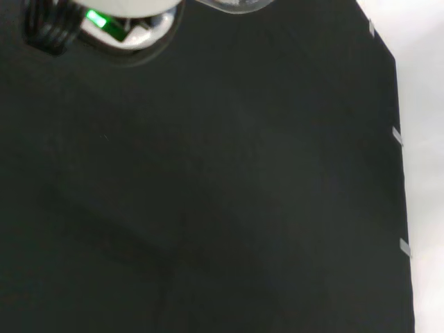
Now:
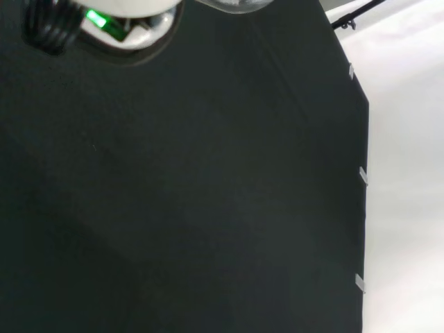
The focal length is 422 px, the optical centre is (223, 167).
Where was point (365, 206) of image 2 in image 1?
[402, 167]
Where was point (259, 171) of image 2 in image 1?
[282, 145]
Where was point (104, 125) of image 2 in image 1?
[112, 117]
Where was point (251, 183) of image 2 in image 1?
[275, 158]
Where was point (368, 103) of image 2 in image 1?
[393, 58]
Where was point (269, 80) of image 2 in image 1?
[283, 49]
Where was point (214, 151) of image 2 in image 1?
[231, 130]
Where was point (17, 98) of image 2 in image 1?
[18, 100]
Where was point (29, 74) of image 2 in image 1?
[27, 74]
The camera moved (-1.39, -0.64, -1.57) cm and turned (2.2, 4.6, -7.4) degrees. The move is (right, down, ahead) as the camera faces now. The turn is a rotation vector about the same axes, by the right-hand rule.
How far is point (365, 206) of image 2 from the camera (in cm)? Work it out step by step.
Same point in image 1: (402, 167)
Lens distortion: small
With the camera's turn undone = (402, 167) rotated by (-2.2, -4.6, 7.4) degrees = (361, 203)
Parallax in x = 361 - 365 = -4 px, too small to triangulate
Depth ~ 89.6 cm
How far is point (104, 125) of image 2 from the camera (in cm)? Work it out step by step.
Same point in image 1: (112, 117)
Lens distortion: small
With the camera's turn undone = (112, 117) rotated by (-2.2, -4.6, 7.4) degrees = (82, 116)
Parallax in x = 82 - 104 = -22 px
Pixels from centre = 82 - 223 = -141 px
Depth = (focal length * move right - pixels from centre * move ahead) / parallax = (422 * (-1.39) - (-141) * (-1.57)) / (-22) = (-586.58 - 221.37) / (-22) = -807.95 / (-22) = 36.7 cm
